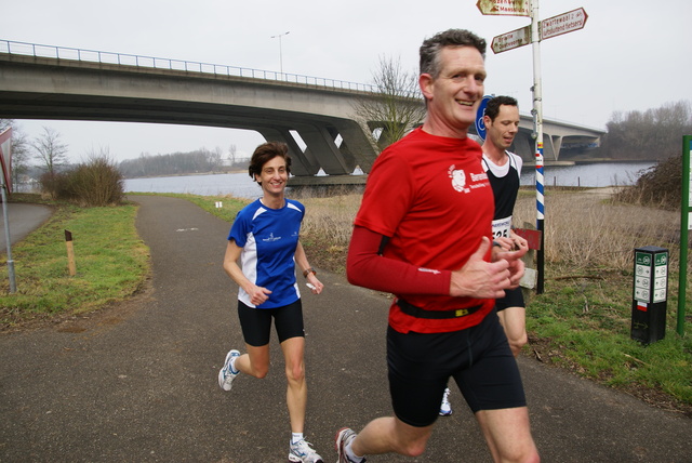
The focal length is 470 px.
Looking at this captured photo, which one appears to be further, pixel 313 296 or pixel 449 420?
pixel 313 296

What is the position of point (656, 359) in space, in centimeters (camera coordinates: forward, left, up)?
(423, -280, -115)

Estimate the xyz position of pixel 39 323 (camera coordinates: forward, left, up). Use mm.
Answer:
(6137, 4005, -1208)

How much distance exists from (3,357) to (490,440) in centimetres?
525

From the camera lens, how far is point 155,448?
3.23 m

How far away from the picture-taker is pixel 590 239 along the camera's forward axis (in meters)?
8.39

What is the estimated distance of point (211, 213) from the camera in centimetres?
2158

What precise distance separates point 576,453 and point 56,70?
33412 mm

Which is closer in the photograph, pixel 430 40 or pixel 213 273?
pixel 430 40

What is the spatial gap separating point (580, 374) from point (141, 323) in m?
5.15

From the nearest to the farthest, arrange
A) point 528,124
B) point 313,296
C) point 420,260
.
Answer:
point 420,260, point 313,296, point 528,124

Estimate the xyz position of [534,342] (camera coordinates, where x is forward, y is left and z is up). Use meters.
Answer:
(4.93, -1.98, -1.16)

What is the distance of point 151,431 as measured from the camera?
11.4ft

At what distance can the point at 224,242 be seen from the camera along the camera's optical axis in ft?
43.3

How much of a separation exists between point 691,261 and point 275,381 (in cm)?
749

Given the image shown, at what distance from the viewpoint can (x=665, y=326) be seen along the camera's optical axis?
4609mm

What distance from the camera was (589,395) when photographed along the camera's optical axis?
3807 millimetres

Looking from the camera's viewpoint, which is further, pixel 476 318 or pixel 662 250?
pixel 662 250

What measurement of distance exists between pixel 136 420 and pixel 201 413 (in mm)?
483

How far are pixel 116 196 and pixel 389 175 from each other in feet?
101

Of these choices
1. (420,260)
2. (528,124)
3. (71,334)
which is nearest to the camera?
(420,260)

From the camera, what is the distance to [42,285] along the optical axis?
7.84 meters

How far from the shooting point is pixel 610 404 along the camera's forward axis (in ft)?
12.0
